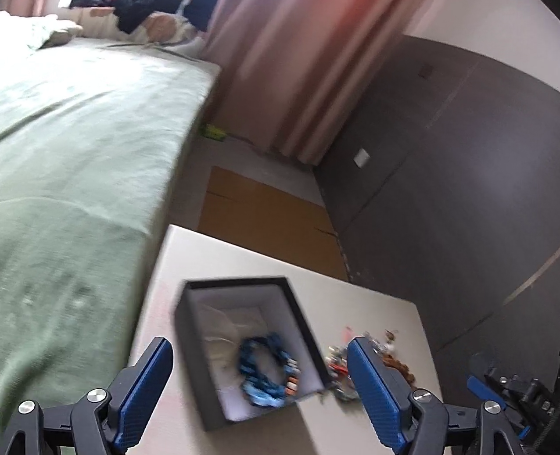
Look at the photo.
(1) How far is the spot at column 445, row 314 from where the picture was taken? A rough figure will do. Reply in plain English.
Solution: I'd estimate 26 inches.
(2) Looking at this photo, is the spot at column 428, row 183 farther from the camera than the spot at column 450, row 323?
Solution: Yes.
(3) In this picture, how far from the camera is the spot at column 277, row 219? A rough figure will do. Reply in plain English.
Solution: Depth: 48 inches.
